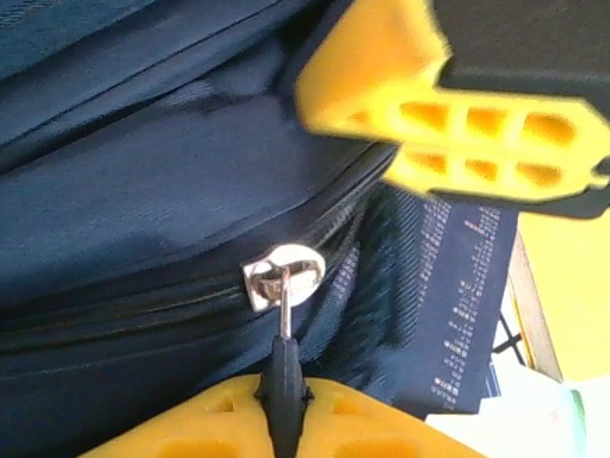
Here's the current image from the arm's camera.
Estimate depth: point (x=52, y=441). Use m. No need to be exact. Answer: 0.08 metres
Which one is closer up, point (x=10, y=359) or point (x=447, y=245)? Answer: Point (x=10, y=359)
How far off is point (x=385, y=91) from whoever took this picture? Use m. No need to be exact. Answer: 0.11 metres
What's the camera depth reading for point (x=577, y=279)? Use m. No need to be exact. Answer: 0.32 metres
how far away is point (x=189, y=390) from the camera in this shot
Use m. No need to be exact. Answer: 0.09 metres
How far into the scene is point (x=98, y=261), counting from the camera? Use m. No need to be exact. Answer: 0.08 metres
